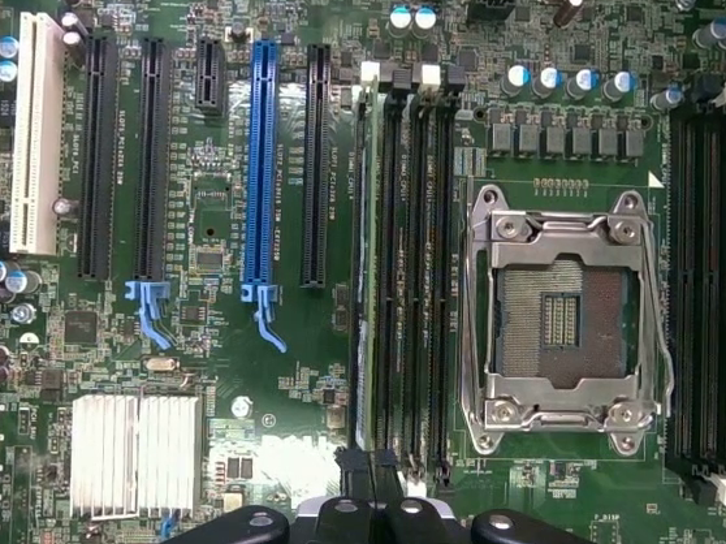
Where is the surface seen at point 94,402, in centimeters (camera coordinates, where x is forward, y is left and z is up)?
(18.2, 9.8, -4.8)

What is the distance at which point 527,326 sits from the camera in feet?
0.657

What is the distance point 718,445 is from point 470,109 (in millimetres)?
165

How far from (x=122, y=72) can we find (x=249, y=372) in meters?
0.127

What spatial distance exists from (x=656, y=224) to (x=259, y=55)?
0.557 ft

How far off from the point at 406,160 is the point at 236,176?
66 mm

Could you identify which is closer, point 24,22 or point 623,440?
point 24,22

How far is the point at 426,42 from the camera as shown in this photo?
20.4cm

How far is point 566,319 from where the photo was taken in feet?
0.663

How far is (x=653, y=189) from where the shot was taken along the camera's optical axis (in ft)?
0.686

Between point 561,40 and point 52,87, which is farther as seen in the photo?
point 561,40

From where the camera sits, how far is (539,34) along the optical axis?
0.681 feet

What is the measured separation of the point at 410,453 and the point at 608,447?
79 millimetres

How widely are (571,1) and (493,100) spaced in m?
0.045

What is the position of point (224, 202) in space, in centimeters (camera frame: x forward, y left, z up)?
(19.6, 5.4, 2.7)

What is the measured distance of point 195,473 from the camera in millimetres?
186

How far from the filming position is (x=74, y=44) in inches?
7.18

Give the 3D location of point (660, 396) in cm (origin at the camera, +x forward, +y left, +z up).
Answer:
(20.3, -11.6, -4.9)

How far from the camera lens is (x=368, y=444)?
0.191 m

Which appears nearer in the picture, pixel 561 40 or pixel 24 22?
pixel 24 22

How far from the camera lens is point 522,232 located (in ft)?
0.658
